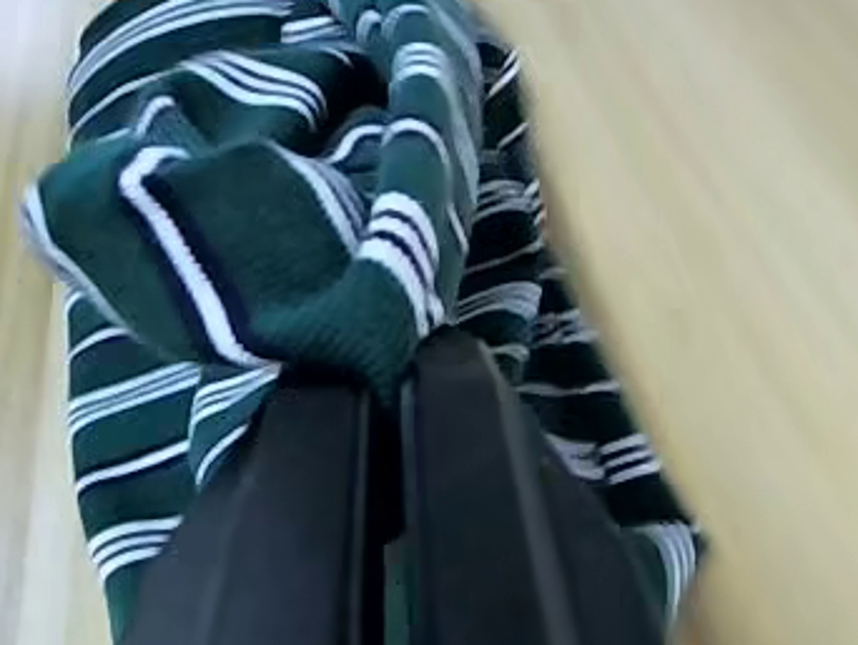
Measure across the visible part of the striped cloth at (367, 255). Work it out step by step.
True size ≈ 12.6 cm
Edge pixels: (71, 366), (537, 192)
Size in the image = √((537 − 71)² + (366 − 192)²) = 497 px
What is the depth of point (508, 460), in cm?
6.9
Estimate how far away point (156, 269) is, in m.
0.09
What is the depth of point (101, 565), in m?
0.15
